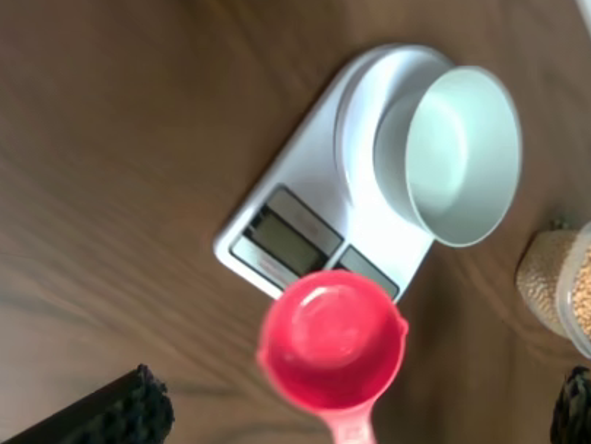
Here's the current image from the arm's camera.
Prompt: Out of the surface at column 339, row 196 and the surface at column 547, row 50, which one is the farther away? Answer in JSON.
Response: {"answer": "surface at column 547, row 50"}

Prompt: Is the surface at column 151, row 225 more remote from the camera than the surface at column 453, row 349? Answer in JSON.
Response: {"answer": false}

Prompt: Depth-wise, the surface at column 283, row 300 or the surface at column 556, row 170: which comes first? Answer in JSON.
Response: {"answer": "surface at column 283, row 300"}

Prompt: what is distance of the surface at column 210, row 12 to the camera
Report lengths in centimetres. Answer in JSON.
Response: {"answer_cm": 29.8}

Prompt: how far the surface at column 547, row 50 from the surface at column 151, row 225
Report lengths in centimetres. Answer in JSON.
Response: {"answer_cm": 44.4}

Prompt: Work out how far the surface at column 210, row 12 is from the surface at column 283, row 300. Report lengths in centimetres. Answer in JSON.
Response: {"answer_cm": 19.0}

